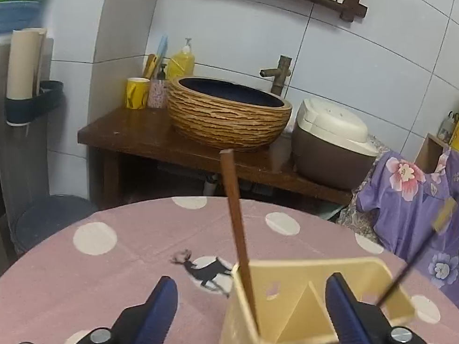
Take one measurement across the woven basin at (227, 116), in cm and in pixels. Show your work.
Real size ≈ 34.3 cm
Opposite edges: (166, 102), (283, 130)
Size in the image = √((283 − 166)² + (130 − 102)²) = 120 px
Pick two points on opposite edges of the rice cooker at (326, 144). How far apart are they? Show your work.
Real size ≈ 22.9 cm
Opposite edges: (293, 129), (372, 164)
Size in the image = √((372 − 293)² + (164 − 129)²) = 86 px
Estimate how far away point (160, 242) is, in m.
0.419
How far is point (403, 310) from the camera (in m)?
0.203
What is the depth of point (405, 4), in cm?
84.1
